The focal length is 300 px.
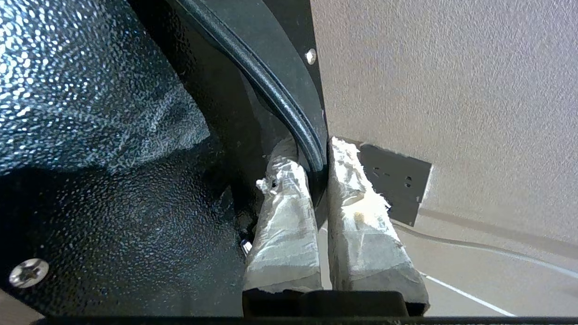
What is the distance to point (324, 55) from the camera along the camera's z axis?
298mm

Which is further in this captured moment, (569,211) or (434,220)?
(434,220)

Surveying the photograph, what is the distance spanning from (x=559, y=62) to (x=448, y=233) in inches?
11.54

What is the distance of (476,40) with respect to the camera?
0.220m

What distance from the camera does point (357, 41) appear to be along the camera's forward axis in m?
0.269

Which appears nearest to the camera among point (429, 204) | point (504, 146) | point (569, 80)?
point (569, 80)

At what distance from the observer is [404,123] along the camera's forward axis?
1.044ft

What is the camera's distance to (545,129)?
0.247m

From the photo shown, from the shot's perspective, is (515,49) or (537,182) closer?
(515,49)

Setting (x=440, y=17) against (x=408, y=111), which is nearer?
(x=440, y=17)

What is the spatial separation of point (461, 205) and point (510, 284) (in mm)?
199

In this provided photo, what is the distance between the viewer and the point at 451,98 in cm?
26.9

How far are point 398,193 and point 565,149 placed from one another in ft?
0.635

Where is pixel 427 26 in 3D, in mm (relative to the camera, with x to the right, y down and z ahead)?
(106, -104, 230)

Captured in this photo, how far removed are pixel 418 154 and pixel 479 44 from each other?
0.145 metres

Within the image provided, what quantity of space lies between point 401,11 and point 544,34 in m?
0.095

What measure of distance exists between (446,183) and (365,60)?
185 mm

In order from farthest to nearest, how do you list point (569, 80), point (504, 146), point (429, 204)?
point (429, 204) > point (504, 146) > point (569, 80)

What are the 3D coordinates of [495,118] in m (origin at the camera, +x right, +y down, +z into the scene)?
(0.181, -0.039, 0.262)

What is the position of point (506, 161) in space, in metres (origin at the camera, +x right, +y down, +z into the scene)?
(0.214, -0.001, 0.293)

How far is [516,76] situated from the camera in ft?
0.744

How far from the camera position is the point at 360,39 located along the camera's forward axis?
26.6cm

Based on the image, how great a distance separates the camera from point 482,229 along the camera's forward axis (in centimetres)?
39.1
